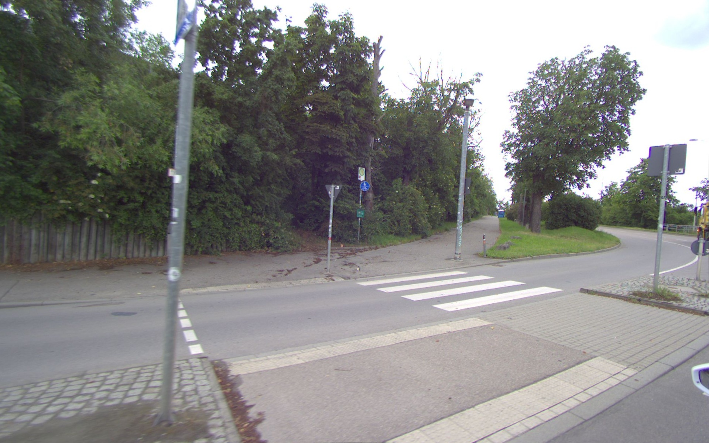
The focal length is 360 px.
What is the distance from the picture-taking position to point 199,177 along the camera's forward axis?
11.5 meters

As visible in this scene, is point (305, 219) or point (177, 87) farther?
point (305, 219)

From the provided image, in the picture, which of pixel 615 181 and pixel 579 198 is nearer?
pixel 579 198

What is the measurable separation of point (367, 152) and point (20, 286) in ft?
40.5

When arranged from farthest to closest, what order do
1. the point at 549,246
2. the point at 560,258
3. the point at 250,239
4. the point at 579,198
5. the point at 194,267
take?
the point at 579,198 → the point at 549,246 → the point at 560,258 → the point at 250,239 → the point at 194,267

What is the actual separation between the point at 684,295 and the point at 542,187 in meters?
23.8

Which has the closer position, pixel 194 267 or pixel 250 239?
pixel 194 267

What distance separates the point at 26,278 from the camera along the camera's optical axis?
24.1ft

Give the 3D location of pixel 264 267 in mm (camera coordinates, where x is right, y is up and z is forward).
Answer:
(-2598, -1158, 10209)

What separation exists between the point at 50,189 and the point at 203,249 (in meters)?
4.23

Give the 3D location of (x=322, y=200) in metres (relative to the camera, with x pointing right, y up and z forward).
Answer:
(-1.56, 1.04, 16.30)

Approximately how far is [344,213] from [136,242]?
8.58 meters

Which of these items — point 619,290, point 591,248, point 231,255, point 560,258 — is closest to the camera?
point 619,290

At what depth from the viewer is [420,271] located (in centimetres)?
1075

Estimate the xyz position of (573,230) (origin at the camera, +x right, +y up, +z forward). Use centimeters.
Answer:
(1665, -48, 2804)

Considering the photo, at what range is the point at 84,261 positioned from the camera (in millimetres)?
9223

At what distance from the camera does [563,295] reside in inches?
293

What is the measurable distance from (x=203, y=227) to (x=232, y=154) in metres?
2.48

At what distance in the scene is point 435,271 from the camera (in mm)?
10780

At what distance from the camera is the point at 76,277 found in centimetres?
780

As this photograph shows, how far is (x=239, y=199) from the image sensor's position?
12.5 m

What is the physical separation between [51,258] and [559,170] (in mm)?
30103

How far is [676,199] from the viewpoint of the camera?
6315 cm
